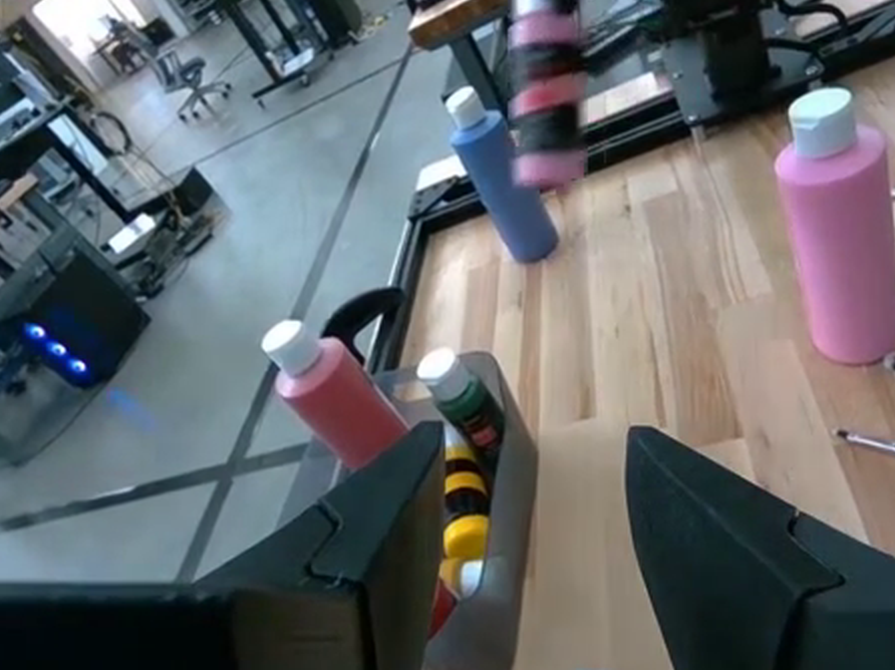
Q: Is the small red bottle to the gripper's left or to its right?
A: Left.
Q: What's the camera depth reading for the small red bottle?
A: 392 millimeters.
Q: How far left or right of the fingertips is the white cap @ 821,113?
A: Right: 148 millimeters.
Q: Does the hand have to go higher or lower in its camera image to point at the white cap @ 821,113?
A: Up.
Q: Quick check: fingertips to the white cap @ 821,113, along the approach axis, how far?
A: 224 millimeters.
